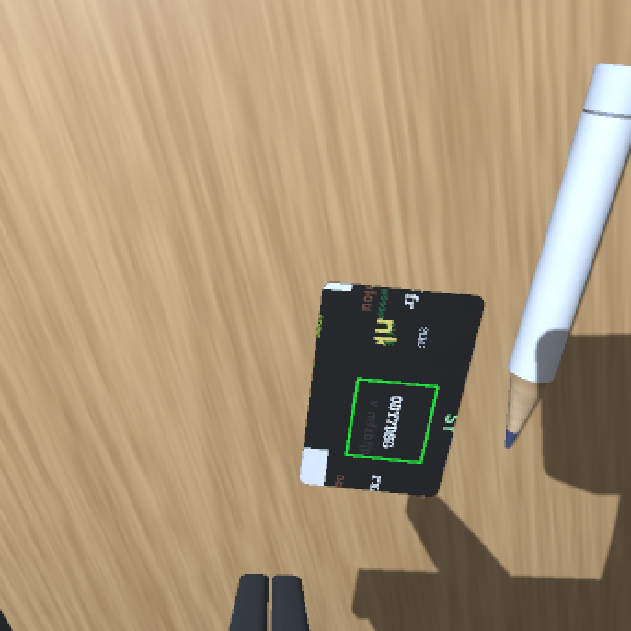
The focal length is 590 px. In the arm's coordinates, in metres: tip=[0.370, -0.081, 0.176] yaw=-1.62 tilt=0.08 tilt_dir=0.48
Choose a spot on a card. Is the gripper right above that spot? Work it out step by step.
Card: at (387, 387)
Going straight down, the gripper lands at: (288, 327)
Offset right in the picture ~ 0.036 m
Offset up in the picture ~ -0.022 m
Picture right, in the arm's axes = (cos(yaw), sin(yaw)) = (cos(-1.62), sin(-1.62)) = (-0.049, -0.999)
Picture up, in the arm's axes = (-sin(yaw), cos(yaw)) = (0.999, -0.049)
Move = offset right * picture right + offset up * picture up = 0.036 * (-0.049, -0.999) + (-0.022) * (0.999, -0.049) = (-0.024, -0.035) m
New position = tip + move = (0.370, -0.081) + (-0.024, -0.035) = (0.346, -0.116) m
Distance to move = sqrt((-0.024)**2 + (-0.035)**2) = 0.042 m
Lined up (within 0.02 m)? 0.042 >= 0.02, so no
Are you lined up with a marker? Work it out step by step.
Marker: at (574, 230)
Going straight down, the gripper lands at: (288, 327)
Offset right in the picture ~ 0.082 m
Offset up in the picture ~ 0.042 m
Picture right, in the arm's axes = (cos(yaw), sin(yaw)) = (cos(-1.62), sin(-1.62)) = (-0.049, -0.999)
Picture up, in the arm's axes = (-sin(yaw), cos(yaw)) = (0.999, -0.049)
Move = offset right * picture right + offset up * picture up = 0.082 * (-0.049, -0.999) + 0.042 * (0.999, -0.049) = (0.038, -0.084) m
New position = tip + move = (0.370, -0.081) + (0.038, -0.084) = (0.408, -0.165) m
Distance to move = sqrt(0.038**2 + (-0.084)**2) = 0.092 m
Lined up (within 0.02 m)? 0.092 >= 0.02, so no
